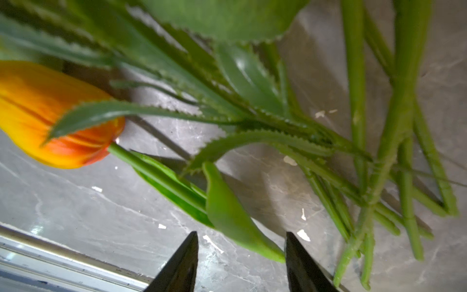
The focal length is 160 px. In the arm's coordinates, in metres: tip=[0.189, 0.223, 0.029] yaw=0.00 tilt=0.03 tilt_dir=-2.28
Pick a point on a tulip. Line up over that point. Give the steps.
Tulip: pixel (50, 113)
Spot straight below the gripper: (240, 206)
Gap right in the picture ≈ -0.064 m
Gap up in the picture ≈ 0.072 m
Picture right, in the arm's axes = (cos(yaw), sin(yaw)) = (cos(0.00), sin(0.00)) = (1.000, 0.000)
Picture up, in the arm's axes = (-sin(yaw), cos(yaw)) = (0.000, 1.000)
Move = gap right × picture right + gap up × picture up = -0.064 × (1.000, 0.000) + 0.072 × (0.000, 1.000) = (-0.064, 0.072) m
Target = tip + move = (0.189, 0.223) + (-0.064, 0.072) = (0.125, 0.295) m
Distance to move = √((-0.064)² + 0.072²) = 0.096 m
Lined up before the move (within 0.02 m)? 0.096 ≥ 0.02, so no
